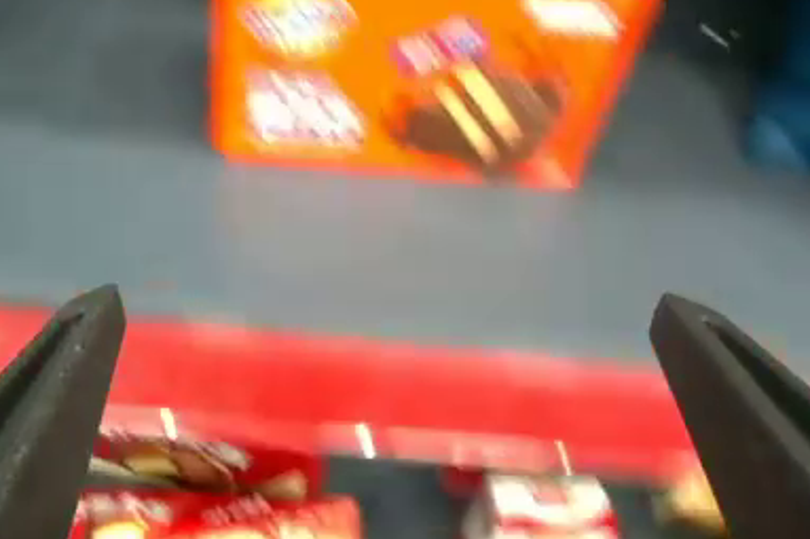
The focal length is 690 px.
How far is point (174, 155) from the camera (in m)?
0.32
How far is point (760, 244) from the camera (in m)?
0.33
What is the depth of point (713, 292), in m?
0.30
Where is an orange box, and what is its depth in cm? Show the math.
Pixel: (428, 64)
Edge pixels: (212, 69), (627, 69)
Span in pixels = 627 - 212 = 415 px
True span ≈ 18.1 cm
Depth = focal length × true span / span in pixels = 690 × 18.1 / 415 = 30.1 cm
